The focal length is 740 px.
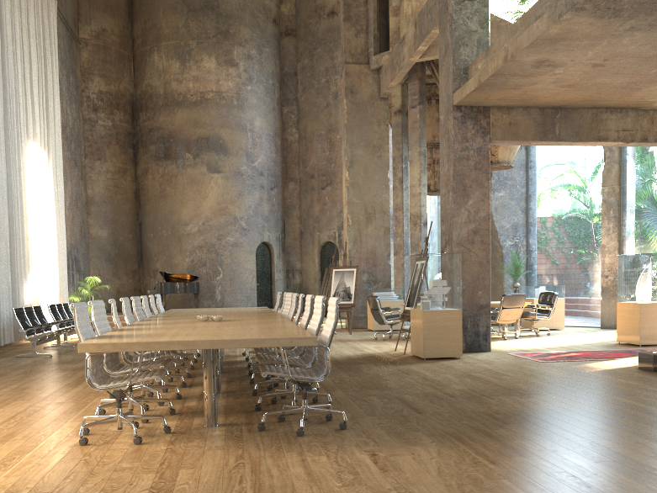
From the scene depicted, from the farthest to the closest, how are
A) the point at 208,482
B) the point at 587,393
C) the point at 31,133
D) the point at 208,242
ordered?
1. the point at 208,242
2. the point at 31,133
3. the point at 587,393
4. the point at 208,482

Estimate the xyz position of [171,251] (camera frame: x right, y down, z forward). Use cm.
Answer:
(-517, 21, 2465)

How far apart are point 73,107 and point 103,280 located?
17.8 ft

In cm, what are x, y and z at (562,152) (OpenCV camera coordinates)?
(1482, -588, 4755)

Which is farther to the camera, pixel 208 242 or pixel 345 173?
pixel 208 242

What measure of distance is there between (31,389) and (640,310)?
9.29 meters

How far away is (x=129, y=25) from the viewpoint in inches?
1035

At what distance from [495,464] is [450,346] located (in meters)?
6.31

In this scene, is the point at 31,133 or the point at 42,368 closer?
the point at 42,368

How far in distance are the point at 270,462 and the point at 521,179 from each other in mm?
15277

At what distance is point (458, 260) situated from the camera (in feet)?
180

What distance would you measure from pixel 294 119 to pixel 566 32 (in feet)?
62.6

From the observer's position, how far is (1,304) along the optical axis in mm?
14263

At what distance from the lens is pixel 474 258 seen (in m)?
11.7

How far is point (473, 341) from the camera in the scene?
1162 centimetres

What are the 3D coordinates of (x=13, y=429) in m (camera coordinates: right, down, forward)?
(-2.54, 1.48, 5.91)

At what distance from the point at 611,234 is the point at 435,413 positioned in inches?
467

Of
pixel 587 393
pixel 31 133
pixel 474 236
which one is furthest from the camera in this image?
pixel 31 133

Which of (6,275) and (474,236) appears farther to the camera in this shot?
(6,275)

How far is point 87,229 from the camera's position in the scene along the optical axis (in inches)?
948

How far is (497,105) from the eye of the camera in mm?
11797

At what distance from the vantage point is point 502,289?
1847 cm

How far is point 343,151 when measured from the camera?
19.0 metres
